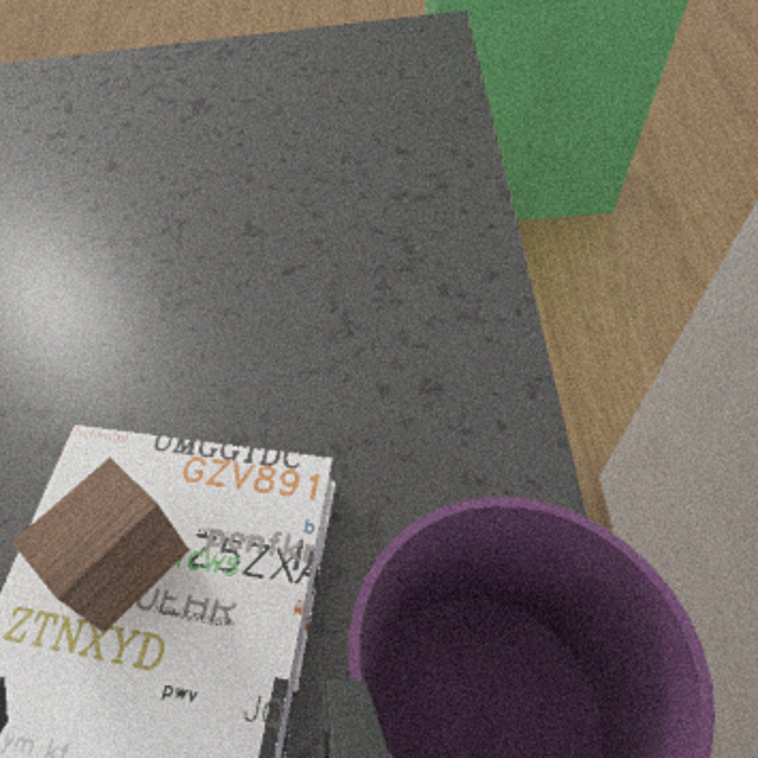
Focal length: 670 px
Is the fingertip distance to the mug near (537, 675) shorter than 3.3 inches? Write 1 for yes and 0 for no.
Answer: 0
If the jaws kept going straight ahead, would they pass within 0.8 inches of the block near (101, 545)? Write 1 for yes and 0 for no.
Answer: 0
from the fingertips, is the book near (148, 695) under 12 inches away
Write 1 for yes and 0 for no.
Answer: 1
